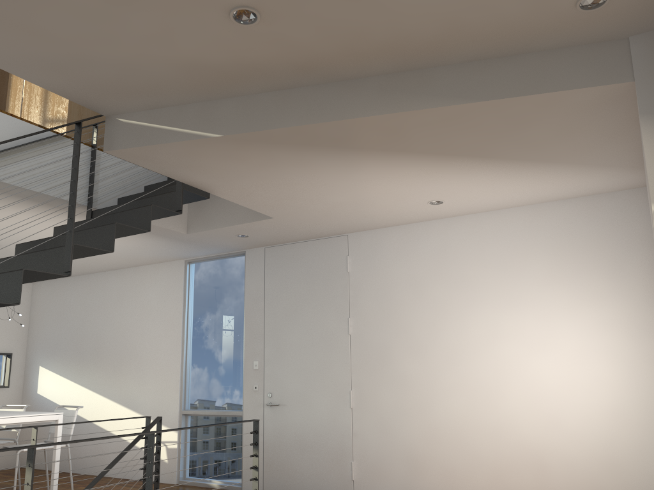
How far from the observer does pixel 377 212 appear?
4269mm

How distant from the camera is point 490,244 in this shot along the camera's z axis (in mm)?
4250

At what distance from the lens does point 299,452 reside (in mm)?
4776

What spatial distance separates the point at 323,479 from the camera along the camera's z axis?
4.62 meters

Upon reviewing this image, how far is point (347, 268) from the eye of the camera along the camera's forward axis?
4.83 metres

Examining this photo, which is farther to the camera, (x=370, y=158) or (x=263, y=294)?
(x=263, y=294)

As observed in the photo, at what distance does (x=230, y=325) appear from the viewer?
5483 millimetres

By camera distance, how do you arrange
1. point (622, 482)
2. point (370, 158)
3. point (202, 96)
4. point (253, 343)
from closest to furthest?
point (202, 96) < point (370, 158) < point (622, 482) < point (253, 343)

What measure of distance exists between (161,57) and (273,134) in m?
0.64

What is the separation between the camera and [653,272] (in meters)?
3.67

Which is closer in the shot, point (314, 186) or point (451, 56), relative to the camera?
point (451, 56)

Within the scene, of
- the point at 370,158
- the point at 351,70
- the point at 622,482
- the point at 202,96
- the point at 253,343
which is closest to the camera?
the point at 351,70

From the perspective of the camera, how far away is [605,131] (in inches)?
114

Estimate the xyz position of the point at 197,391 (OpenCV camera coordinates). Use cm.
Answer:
(-128, 129, 555)

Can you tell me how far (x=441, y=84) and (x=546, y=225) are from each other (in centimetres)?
186

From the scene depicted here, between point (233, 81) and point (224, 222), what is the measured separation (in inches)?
79.1

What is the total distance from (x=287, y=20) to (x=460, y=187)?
186 cm

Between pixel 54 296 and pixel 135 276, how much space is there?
1399 mm

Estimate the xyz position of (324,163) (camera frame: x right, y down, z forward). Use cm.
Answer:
(-1, -56, 327)

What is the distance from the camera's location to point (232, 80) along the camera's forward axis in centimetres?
274

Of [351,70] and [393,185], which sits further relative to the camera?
[393,185]

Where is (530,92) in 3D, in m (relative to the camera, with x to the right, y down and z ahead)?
(0.90, -0.74, 2.51)

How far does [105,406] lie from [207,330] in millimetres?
1540
